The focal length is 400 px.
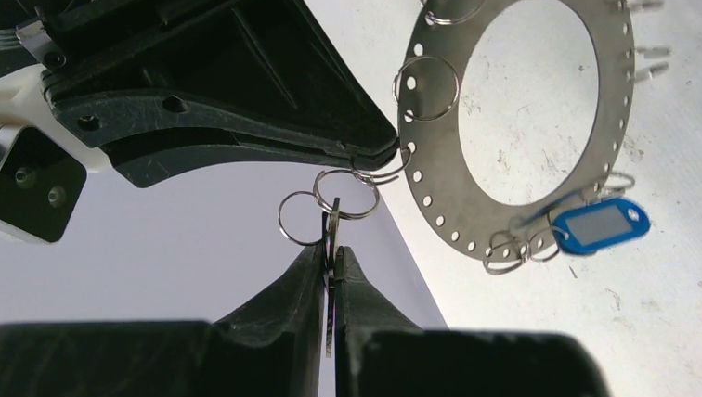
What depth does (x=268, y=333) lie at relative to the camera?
0.232 ft

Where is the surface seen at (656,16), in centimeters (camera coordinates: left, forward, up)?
(-17.6, 23.3, 10.5)

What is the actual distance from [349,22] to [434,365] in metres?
0.64

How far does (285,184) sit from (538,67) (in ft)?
1.75

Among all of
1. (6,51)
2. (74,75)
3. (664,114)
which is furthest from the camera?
(664,114)

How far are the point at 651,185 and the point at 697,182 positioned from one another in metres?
0.03

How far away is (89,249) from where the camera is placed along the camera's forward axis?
671mm

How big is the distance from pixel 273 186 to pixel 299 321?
27.72 inches

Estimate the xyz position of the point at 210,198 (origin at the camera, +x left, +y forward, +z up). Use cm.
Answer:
(26.0, 73.7, -0.1)

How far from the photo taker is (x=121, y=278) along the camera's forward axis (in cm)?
66.7

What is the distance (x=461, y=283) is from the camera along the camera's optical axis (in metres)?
0.59

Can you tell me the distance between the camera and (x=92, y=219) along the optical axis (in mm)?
688

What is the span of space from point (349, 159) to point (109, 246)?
2.219 feet

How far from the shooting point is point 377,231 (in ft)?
2.57

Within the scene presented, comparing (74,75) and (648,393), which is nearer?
(74,75)

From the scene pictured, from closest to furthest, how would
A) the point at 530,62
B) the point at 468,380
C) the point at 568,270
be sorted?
the point at 468,380 → the point at 530,62 → the point at 568,270

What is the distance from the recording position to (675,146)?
9.81 inches

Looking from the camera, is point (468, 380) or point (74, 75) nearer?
point (468, 380)

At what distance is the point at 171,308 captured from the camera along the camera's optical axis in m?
0.67

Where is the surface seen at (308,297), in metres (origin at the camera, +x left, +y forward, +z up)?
(0.010, 0.093, -0.023)

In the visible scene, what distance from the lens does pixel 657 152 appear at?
26.1 cm

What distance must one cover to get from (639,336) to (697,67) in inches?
8.51

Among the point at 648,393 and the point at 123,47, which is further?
the point at 648,393
